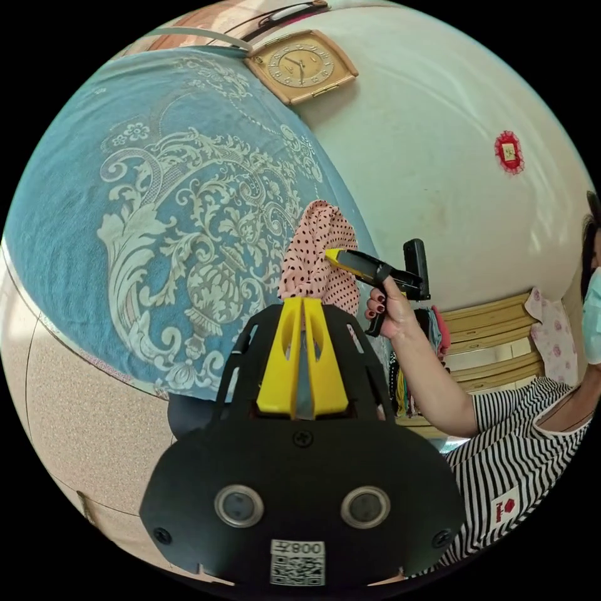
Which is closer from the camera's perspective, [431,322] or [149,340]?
[149,340]

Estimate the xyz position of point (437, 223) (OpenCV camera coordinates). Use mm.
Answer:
(921, -560, 901)

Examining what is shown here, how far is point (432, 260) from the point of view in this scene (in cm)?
116.3

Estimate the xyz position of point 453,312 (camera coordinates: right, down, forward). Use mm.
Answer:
(1705, 70, 1539)

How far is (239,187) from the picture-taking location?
0.801 ft

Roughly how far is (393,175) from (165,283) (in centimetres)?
114.2

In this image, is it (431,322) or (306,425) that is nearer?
(306,425)

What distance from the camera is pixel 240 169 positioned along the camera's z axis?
0.818 feet

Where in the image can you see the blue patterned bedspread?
(93,206)

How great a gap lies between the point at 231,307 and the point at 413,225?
1.265 m

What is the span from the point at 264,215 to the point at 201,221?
0.135 metres

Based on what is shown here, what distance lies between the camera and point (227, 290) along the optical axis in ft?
0.675

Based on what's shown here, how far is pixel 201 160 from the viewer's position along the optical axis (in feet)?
0.603

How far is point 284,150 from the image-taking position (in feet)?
1.295

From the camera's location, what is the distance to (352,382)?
0.229 ft

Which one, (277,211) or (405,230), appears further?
(405,230)

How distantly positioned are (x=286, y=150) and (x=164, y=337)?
0.568 metres

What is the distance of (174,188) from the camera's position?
15.2cm
